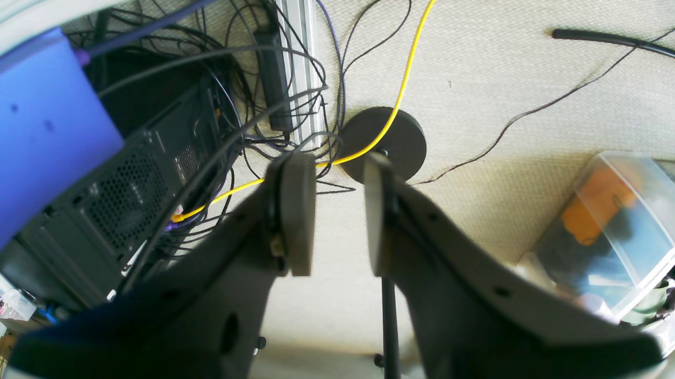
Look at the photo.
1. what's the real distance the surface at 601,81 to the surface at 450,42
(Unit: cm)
About 32 centimeters.
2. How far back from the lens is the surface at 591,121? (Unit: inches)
About 24 inches.
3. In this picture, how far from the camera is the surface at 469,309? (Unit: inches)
About 2 inches.
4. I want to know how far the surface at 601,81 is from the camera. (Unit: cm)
About 57 centimeters.
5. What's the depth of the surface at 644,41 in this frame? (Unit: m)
About 0.51 meters.
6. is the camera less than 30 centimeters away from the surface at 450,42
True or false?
False.
